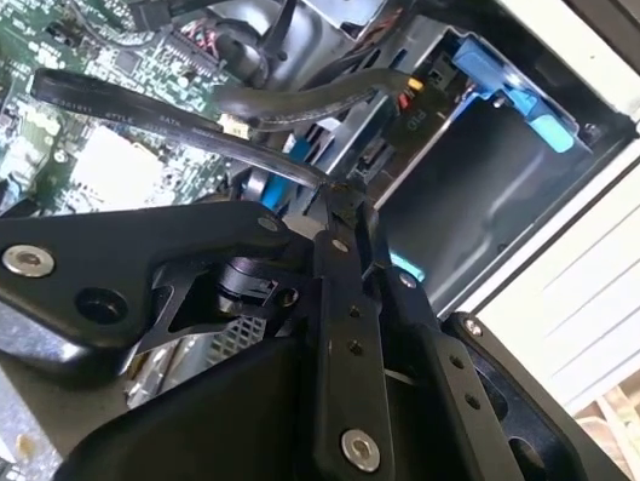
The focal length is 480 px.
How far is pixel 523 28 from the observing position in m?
0.133

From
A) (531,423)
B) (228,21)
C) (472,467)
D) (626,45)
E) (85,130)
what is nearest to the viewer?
(472,467)

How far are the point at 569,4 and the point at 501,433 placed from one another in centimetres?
11.4

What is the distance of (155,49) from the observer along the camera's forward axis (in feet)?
0.903

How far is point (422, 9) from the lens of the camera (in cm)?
18.0

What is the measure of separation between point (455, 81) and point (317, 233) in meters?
0.077

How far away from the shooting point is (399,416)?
82 mm

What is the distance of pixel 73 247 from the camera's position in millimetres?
76

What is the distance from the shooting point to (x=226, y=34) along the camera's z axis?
0.861 ft

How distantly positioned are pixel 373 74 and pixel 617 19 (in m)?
0.068

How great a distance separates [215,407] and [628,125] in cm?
14.8

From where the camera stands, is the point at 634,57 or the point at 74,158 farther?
the point at 74,158

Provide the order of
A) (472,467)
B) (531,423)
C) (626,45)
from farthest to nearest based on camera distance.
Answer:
(626,45), (531,423), (472,467)

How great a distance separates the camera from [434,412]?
3.17 inches

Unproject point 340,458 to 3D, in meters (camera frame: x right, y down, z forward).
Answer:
(0.003, 0.028, 0.062)

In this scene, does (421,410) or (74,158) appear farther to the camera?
(74,158)

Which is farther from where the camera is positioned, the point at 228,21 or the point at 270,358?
the point at 228,21

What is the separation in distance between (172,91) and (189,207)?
8.36 inches

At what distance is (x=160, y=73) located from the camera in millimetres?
281

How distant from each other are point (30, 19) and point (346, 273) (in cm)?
26.9

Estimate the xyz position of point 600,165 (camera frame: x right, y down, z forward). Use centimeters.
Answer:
(9.3, -2.5, 15.5)

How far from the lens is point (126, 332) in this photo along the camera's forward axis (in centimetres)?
6.7

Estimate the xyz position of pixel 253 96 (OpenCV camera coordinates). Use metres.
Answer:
(-0.017, -0.036, 0.120)
